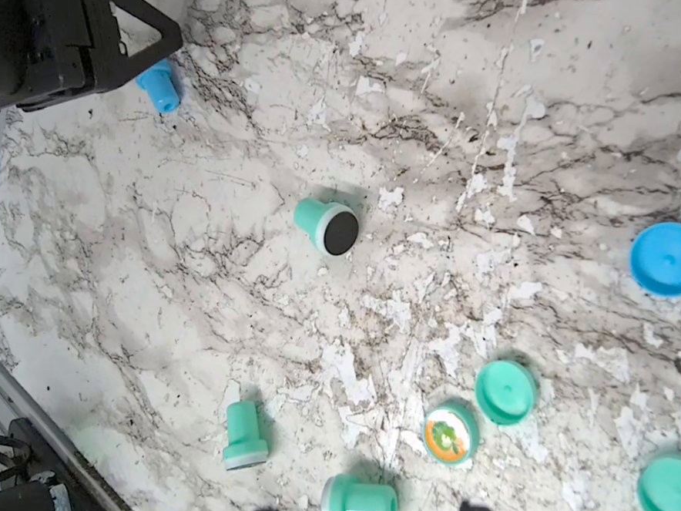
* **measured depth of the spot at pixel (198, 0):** 36.7 centimetres
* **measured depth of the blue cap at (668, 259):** 19.6 centimetres
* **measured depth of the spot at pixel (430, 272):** 25.8 centimetres
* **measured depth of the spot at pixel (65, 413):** 46.3 centimetres
